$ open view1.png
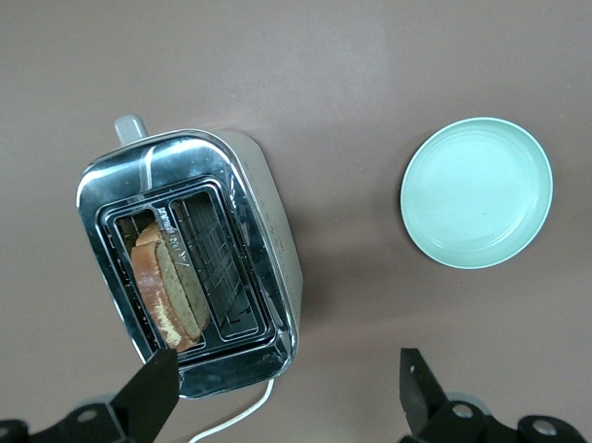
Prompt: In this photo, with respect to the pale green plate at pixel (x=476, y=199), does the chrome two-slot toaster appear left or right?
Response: left

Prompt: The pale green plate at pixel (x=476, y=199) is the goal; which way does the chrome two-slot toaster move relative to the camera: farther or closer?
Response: farther

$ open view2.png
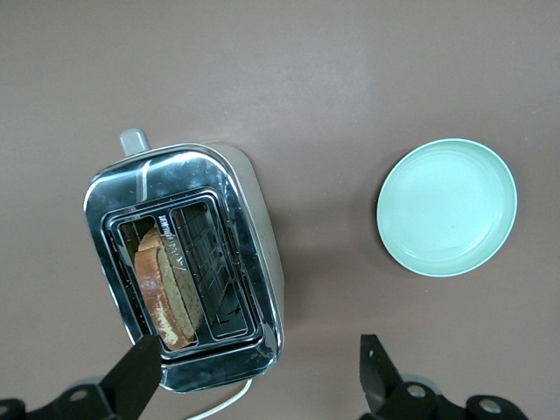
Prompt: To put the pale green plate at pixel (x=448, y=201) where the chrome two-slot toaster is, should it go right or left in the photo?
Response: left

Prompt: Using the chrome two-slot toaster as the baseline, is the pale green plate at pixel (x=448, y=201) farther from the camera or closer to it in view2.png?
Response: farther

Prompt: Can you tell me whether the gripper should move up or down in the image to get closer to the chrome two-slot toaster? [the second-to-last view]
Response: up

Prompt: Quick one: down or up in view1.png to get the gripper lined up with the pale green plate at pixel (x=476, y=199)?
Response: up

